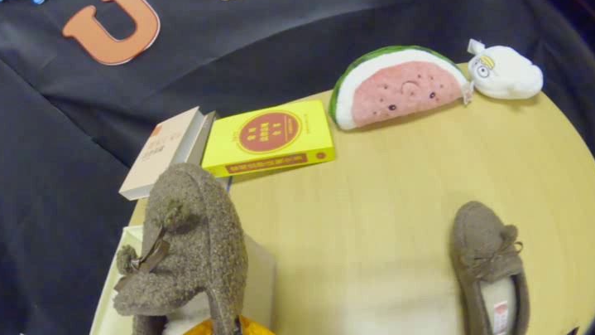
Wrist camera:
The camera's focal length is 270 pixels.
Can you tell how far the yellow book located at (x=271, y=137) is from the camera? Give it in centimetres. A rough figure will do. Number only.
56
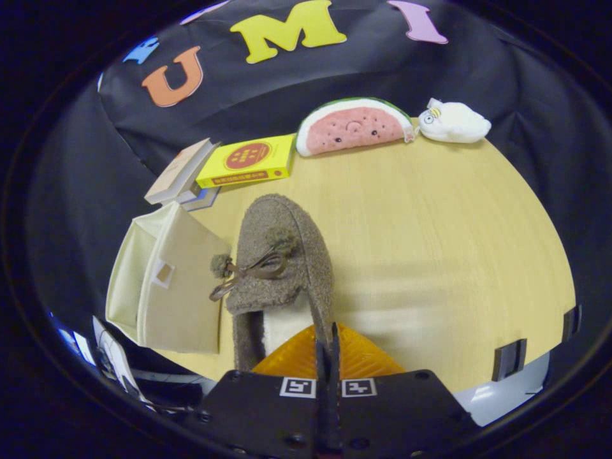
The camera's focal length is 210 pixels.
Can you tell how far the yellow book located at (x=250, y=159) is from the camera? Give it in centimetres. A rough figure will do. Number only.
53
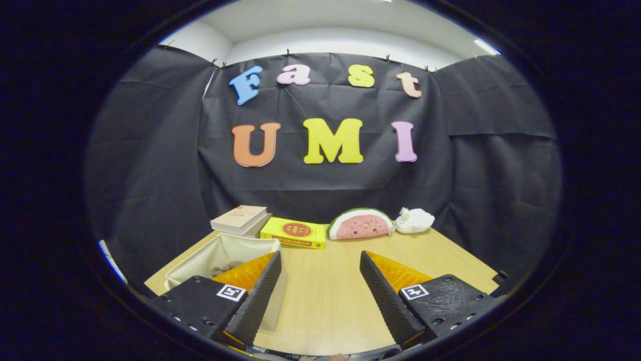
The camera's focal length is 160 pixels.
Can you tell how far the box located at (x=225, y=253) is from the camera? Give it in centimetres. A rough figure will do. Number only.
37
